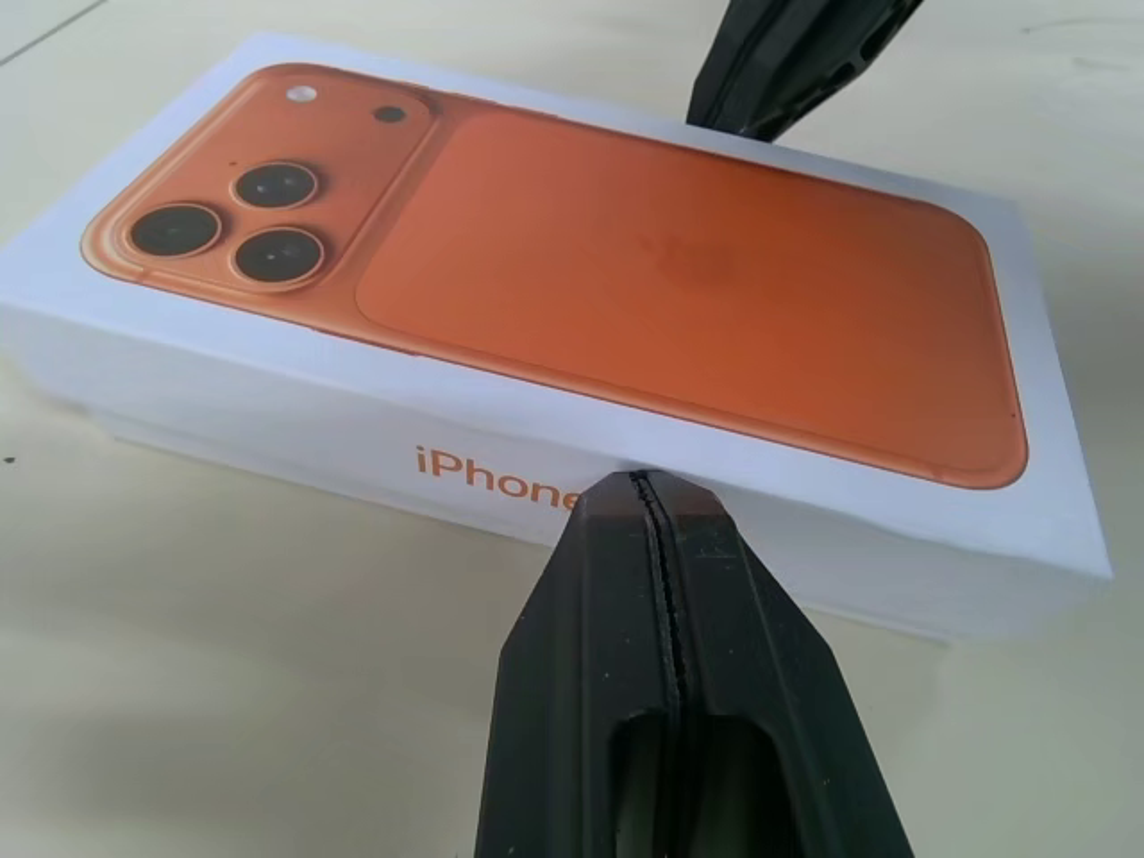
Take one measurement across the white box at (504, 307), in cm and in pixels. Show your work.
Real size ≈ 17.3 cm
Edges: (59, 201), (1078, 445)
Size in pixels = sqrt((1078 - 59)^2 + (445 - 201)^2) = 1048 px
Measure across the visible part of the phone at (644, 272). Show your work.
Real size ≈ 15.5 cm
Edges: (164, 155), (1008, 361)
Size in pixels = sqrt((1008 - 164)^2 + (361 - 155)^2) = 869 px
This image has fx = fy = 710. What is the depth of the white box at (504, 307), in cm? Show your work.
Depth = focal length * real size / size in pixels = 710 * 17.3 / 1048 = 11.7 cm
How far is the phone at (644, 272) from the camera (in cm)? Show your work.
Depth = focal length * real size / size in pixels = 710 * 15.5 / 869 = 12.7 cm
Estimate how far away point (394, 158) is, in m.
0.134
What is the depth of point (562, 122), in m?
0.146
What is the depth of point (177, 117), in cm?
13.9
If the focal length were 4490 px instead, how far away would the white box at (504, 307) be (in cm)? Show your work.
Depth = focal length * real size / size in pixels = 4490 * 17.3 / 1048 = 74.1 cm
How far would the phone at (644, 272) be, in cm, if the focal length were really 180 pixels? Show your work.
Depth = focal length * real size / size in pixels = 180 * 15.5 / 869 = 3.2 cm
